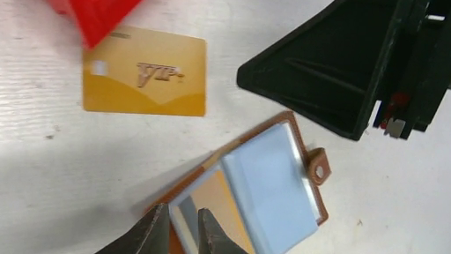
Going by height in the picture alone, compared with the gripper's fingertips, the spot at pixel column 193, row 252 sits lower.
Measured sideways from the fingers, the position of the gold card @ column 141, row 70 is 30 mm left.
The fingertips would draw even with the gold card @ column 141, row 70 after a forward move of 110 mm.
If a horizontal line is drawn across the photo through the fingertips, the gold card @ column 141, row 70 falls above it.
